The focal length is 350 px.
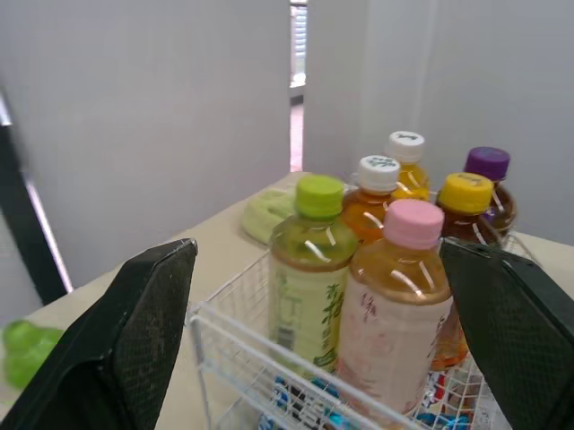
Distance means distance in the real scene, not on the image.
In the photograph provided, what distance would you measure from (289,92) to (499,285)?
0.994 metres

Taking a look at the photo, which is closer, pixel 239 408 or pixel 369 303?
pixel 369 303

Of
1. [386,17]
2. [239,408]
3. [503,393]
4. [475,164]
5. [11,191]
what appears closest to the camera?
[503,393]

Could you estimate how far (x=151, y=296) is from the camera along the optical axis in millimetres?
70

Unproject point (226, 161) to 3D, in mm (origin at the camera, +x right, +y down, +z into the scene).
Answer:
(-161, -136, 901)

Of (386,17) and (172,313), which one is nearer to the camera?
(172,313)

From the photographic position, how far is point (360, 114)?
3.095 ft

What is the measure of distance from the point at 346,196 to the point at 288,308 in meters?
0.100

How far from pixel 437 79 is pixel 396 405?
862 mm

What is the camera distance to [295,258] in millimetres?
232

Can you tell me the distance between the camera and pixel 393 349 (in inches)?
8.43

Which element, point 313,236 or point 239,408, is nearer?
point 313,236

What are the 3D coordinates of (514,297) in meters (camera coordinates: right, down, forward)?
(0.045, 0.017, 0.070)

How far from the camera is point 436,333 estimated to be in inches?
8.46

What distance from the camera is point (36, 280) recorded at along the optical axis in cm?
63.0

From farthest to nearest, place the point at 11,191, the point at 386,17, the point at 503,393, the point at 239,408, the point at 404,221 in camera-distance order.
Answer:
the point at 386,17, the point at 11,191, the point at 239,408, the point at 404,221, the point at 503,393

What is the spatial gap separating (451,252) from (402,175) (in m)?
0.229

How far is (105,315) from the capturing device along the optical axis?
0.203ft

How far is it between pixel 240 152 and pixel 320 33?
1.256ft

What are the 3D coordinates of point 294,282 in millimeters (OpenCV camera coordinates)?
(4, 46, 241)

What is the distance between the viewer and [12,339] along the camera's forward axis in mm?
400

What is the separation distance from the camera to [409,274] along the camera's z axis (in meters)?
0.205

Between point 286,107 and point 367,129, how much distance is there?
0.238 metres
